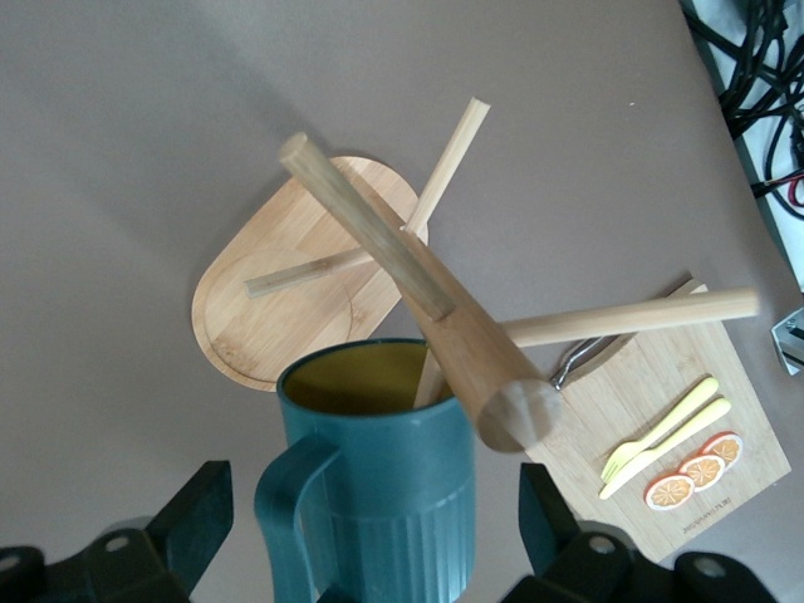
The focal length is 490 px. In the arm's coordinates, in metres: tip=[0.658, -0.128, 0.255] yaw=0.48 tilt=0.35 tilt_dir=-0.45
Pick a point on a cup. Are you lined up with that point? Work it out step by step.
Cup: pixel (374, 471)
Going straight down, the gripper lands at: (374, 488)
Gap right in the picture ≈ 0.000 m
Gap up in the picture ≈ 0.007 m
Picture right, in the arm's axes = (cos(yaw), sin(yaw)) = (cos(0.48), sin(0.48)) = (0.887, 0.462)
Picture up, in the arm's axes = (-sin(yaw), cos(yaw)) = (-0.462, 0.887)
Move = gap right × picture right + gap up × picture up = 0.000 × (0.887, 0.462) + 0.007 × (-0.462, 0.887) = (-0.003, 0.006) m
Goal = tip + move = (0.658, -0.128) + (-0.003, 0.006) = (0.655, -0.122) m
Length of the move = √((-0.003)² + 0.006²) = 0.007 m
Lined up (within 0.02 m)? 0.007 < 0.02, so yes
